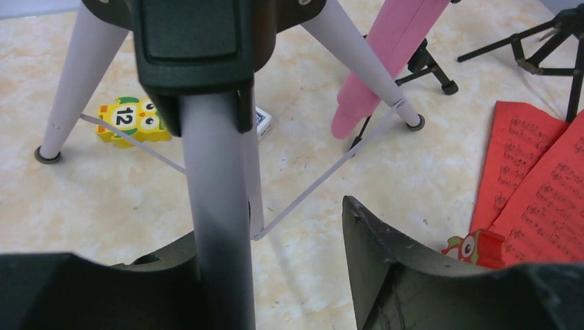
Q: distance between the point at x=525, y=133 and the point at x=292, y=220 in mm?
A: 300 mm
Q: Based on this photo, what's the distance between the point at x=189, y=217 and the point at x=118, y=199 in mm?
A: 72 mm
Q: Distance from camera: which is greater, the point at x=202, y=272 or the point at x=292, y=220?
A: The point at x=292, y=220
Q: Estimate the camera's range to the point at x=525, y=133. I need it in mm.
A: 353 mm
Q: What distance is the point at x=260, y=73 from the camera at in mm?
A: 371 mm
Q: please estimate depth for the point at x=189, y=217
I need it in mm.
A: 284 mm
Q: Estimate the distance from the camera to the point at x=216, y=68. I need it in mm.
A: 51 mm
